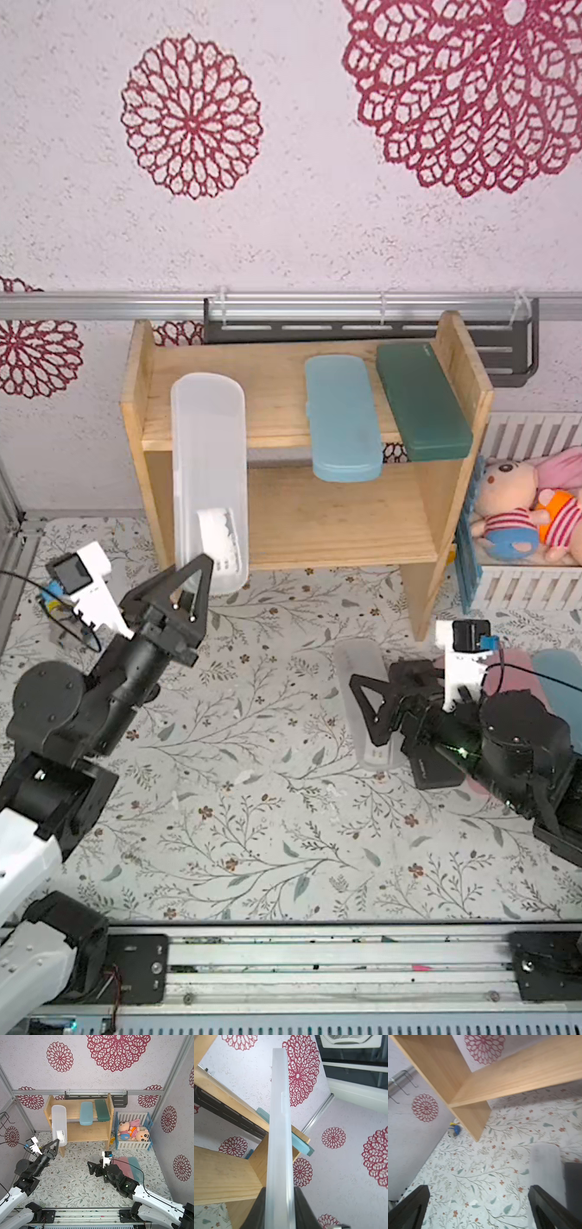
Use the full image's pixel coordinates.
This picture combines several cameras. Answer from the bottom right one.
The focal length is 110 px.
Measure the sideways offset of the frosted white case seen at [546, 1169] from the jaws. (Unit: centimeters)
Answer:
18.6 centimeters to the right
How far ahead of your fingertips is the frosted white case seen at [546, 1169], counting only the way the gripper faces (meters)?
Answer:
0.162 meters
